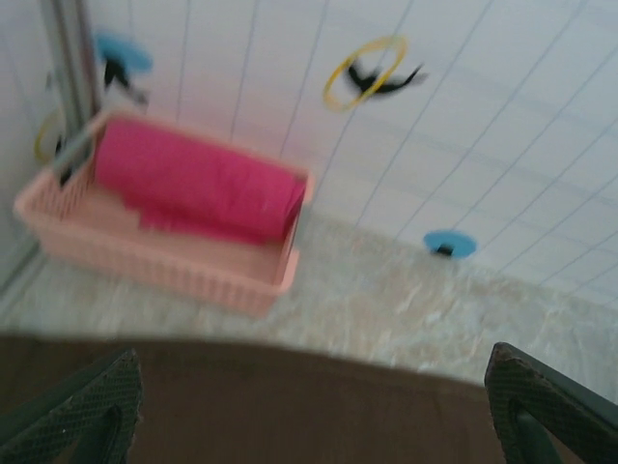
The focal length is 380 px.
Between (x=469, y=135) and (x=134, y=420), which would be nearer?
(x=134, y=420)

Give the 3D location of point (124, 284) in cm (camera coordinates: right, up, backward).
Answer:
(-21.8, -5.8, -44.7)

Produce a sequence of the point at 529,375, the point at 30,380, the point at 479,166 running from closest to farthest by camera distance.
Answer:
1. the point at 529,375
2. the point at 30,380
3. the point at 479,166

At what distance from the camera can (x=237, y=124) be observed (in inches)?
19.93

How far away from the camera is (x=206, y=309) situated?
0.457 m

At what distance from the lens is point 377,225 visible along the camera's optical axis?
0.608 m

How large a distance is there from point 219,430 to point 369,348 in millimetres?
207

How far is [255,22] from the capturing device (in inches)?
16.00

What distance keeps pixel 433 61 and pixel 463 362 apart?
1.262 feet

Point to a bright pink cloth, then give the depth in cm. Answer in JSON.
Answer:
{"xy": [193, 184], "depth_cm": 47.1}

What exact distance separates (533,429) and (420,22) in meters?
0.402

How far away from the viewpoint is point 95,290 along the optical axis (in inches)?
17.06

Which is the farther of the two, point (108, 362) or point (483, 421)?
point (483, 421)

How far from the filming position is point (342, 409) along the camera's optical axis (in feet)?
1.370

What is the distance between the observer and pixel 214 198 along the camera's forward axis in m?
0.474

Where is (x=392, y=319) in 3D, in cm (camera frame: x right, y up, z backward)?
(11.8, -11.7, -52.6)

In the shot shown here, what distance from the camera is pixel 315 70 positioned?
0.435 meters

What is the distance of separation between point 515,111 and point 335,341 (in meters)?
0.348
